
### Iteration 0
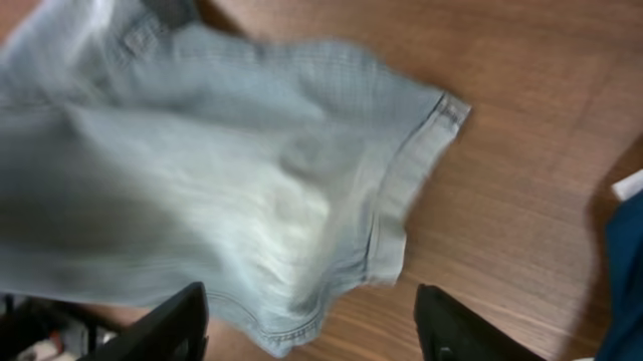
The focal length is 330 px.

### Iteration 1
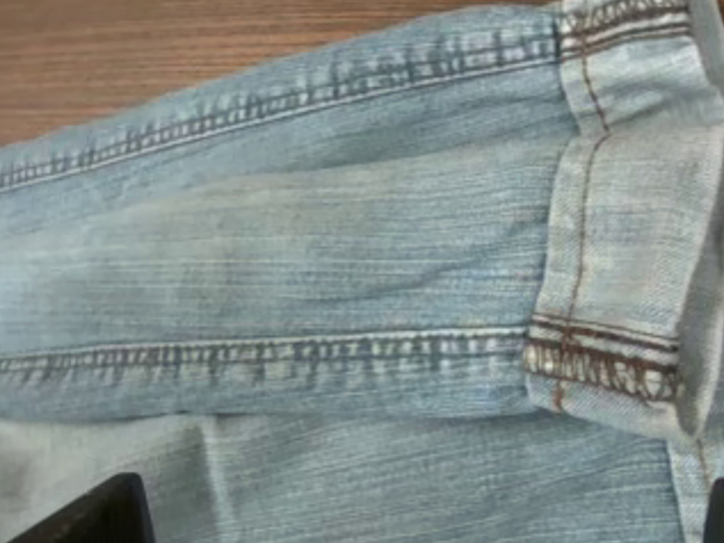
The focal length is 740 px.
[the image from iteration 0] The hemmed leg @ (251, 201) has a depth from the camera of 32.3 cm.

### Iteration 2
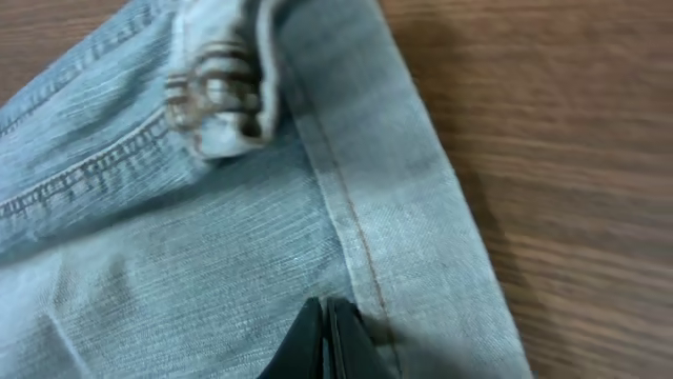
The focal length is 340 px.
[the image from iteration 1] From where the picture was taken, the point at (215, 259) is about 20.9 cm away.
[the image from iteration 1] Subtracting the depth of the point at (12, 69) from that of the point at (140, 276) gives -7.8 cm.
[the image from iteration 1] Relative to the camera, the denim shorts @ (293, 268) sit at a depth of 19.7 cm.
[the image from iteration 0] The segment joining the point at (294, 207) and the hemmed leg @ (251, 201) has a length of 4.6 cm.
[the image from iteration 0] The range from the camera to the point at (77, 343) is 45.0 cm.
